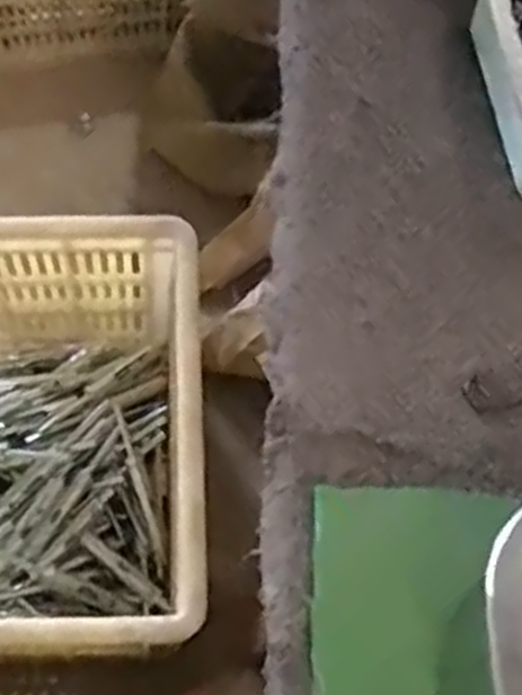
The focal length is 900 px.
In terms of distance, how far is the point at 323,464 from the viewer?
1.024 ft

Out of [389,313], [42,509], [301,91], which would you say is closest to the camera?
[389,313]

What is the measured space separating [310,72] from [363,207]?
0.224ft

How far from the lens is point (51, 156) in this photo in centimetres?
104.5

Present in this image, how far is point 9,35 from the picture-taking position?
988mm

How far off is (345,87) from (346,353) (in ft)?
0.396

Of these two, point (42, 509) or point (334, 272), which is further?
point (42, 509)

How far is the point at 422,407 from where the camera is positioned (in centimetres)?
32.4

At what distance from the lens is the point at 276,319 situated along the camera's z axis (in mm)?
338

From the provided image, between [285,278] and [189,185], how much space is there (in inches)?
27.97

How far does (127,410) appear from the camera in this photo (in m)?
0.822

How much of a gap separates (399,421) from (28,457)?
527mm

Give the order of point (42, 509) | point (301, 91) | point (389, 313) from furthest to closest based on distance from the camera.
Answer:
point (42, 509)
point (301, 91)
point (389, 313)

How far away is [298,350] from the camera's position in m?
0.333

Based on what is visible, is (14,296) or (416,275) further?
(14,296)

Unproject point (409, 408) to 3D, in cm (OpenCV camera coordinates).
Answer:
(5.2, 2.1, 32.3)

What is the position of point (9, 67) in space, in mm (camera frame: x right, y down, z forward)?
(-298, -334, 1033)

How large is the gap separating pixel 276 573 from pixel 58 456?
51.4 centimetres

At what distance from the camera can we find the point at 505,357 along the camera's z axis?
338mm

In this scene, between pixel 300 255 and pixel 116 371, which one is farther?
pixel 116 371

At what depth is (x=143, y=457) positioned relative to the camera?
819mm

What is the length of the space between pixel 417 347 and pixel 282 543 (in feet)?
0.284

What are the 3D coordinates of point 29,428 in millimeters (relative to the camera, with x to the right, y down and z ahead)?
(-208, 73, 797)
